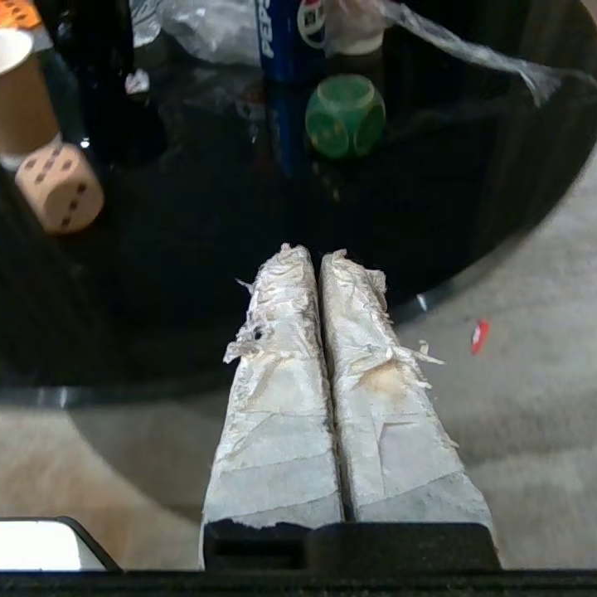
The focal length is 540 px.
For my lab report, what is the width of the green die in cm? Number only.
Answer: 6.5
